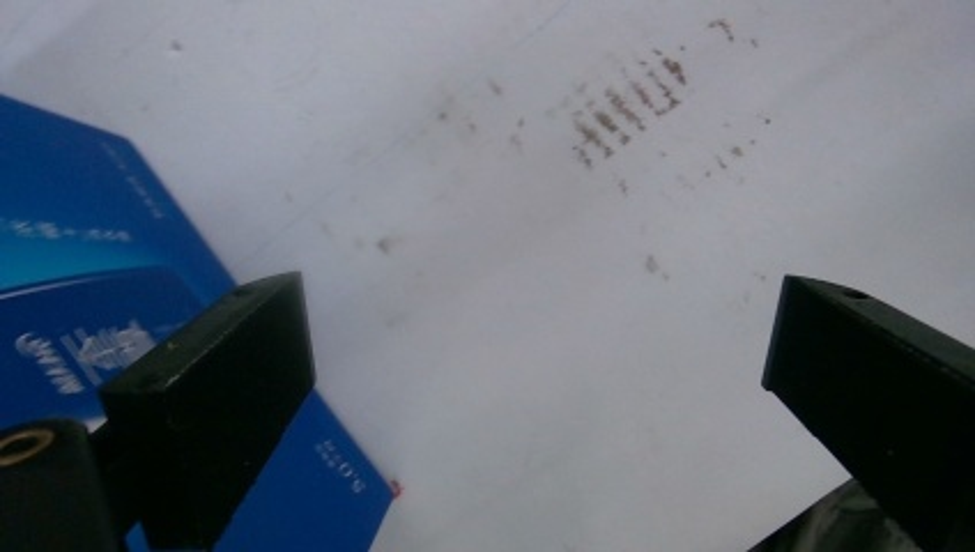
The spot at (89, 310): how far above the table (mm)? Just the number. 104
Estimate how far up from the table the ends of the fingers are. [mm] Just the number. 158
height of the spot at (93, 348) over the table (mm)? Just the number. 113
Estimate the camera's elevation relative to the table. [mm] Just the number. 271
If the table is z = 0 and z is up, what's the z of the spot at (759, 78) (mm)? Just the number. 0
